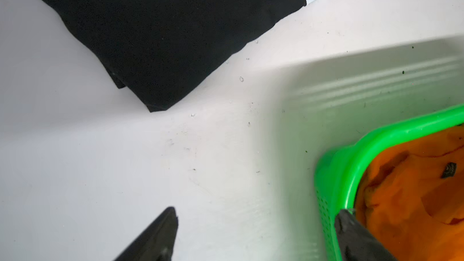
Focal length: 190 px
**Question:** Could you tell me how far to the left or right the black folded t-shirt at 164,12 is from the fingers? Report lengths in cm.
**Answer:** 9.1 cm to the left

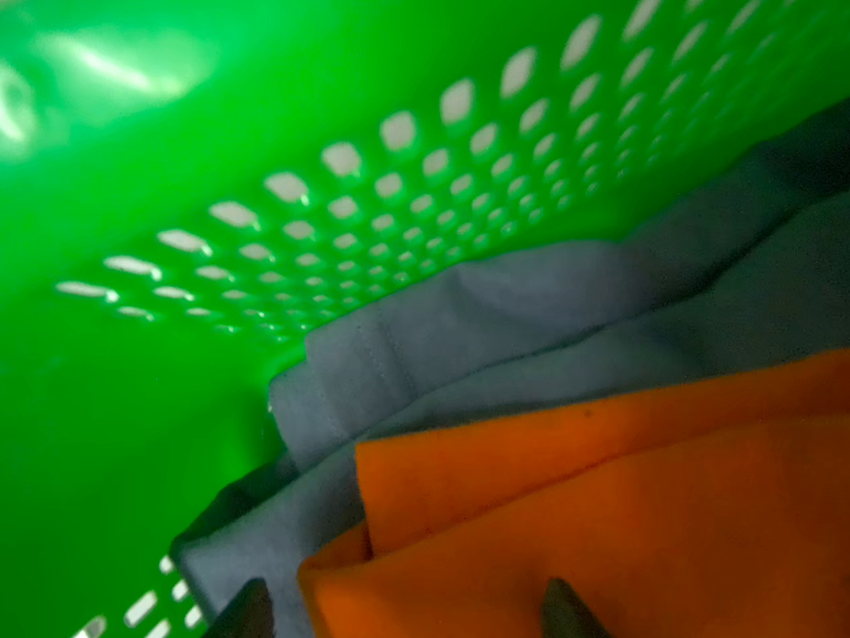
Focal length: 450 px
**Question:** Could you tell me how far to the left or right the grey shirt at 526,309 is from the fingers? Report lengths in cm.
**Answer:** 3.3 cm to the right

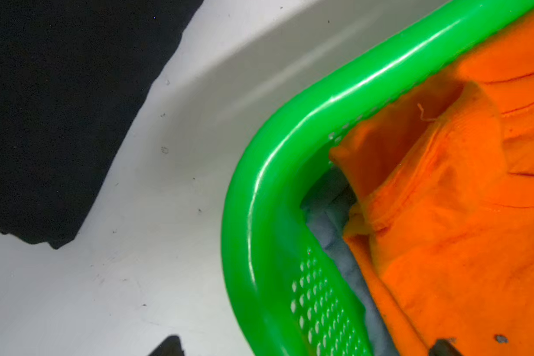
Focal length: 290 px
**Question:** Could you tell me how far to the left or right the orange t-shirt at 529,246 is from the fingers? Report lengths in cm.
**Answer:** 14.1 cm to the right

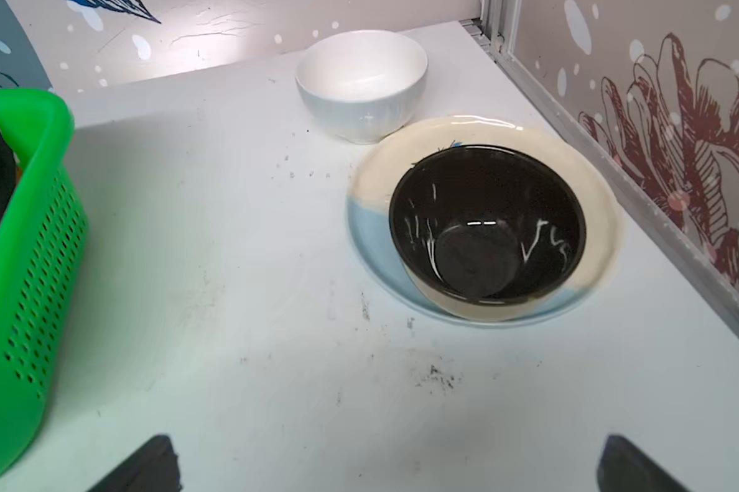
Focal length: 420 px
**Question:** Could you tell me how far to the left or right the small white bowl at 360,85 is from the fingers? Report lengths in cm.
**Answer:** 2.7 cm to the left

